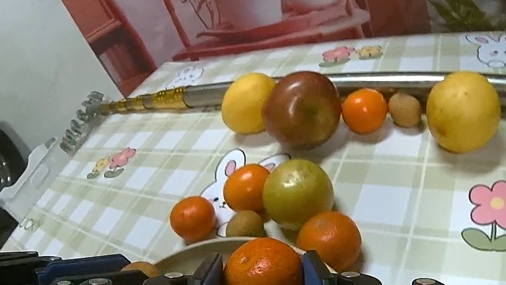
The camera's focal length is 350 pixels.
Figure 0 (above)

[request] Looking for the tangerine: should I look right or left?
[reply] right
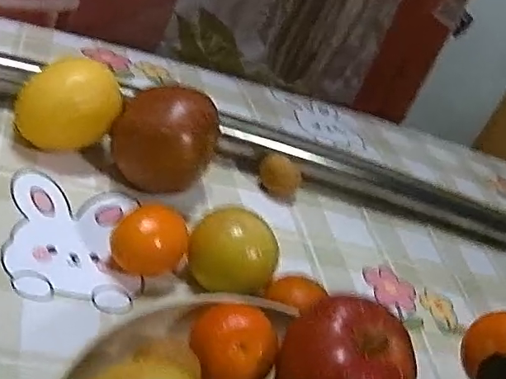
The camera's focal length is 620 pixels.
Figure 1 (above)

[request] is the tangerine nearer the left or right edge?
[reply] left
